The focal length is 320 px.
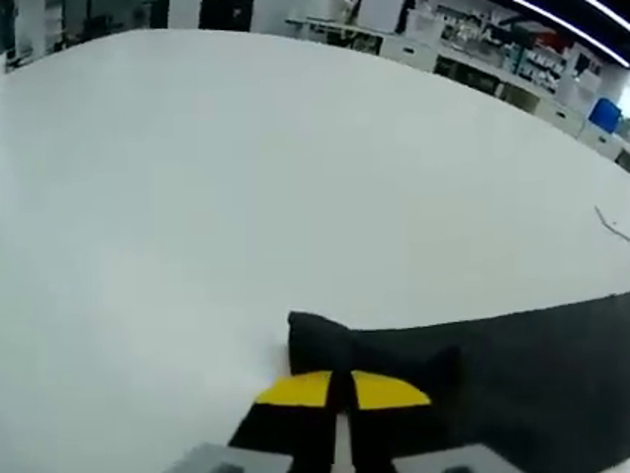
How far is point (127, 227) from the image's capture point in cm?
18.7

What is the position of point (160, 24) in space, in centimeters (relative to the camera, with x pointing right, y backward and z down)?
(-146.6, -221.0, -193.9)

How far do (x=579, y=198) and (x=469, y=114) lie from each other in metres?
0.278

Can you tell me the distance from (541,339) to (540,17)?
23.716 feet

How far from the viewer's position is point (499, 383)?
0.134m

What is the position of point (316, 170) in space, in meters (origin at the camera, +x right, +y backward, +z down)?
(0.001, -0.270, -0.057)

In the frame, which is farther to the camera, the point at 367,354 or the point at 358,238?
the point at 358,238

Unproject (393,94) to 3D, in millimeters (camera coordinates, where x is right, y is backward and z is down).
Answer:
(138, -521, -257)

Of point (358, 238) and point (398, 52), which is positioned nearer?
point (358, 238)

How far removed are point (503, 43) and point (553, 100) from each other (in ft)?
13.235

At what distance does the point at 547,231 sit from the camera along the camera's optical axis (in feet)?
0.856

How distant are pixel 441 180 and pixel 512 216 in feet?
0.267

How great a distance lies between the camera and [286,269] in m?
0.182

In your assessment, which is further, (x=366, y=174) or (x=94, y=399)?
(x=366, y=174)

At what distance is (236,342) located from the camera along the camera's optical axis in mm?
143

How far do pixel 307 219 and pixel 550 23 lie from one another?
7288mm

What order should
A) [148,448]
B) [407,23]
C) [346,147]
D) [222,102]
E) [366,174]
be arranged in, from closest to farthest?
[148,448] → [366,174] → [346,147] → [222,102] → [407,23]

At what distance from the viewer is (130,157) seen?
25.1cm

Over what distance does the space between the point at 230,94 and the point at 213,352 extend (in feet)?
1.218

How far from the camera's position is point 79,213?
0.619 ft

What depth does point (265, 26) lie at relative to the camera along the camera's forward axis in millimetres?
2096

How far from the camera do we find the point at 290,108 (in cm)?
38.1

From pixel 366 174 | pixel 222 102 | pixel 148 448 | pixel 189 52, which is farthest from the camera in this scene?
pixel 189 52
